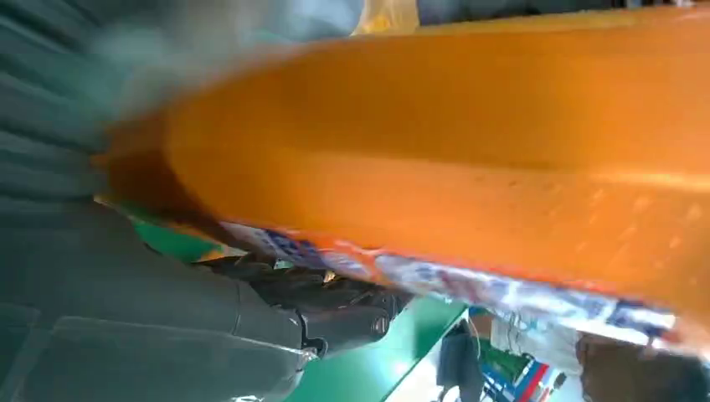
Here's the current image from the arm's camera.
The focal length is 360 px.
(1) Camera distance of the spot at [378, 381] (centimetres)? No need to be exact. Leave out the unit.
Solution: 63
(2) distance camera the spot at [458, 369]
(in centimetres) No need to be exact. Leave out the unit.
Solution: 88
